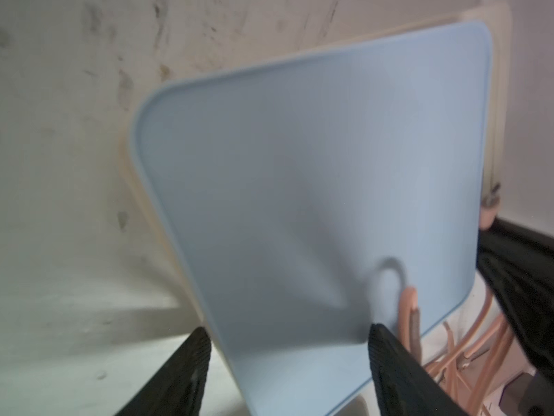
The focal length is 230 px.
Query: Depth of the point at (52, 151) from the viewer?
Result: 7.2 centimeters
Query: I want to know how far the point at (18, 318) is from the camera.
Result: 7.9 centimeters
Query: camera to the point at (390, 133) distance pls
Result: 8.3 centimeters
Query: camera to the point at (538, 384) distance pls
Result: 11.0 centimeters
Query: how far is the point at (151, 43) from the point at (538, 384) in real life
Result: 21.8 centimeters
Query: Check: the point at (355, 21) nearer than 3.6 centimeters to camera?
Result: nope
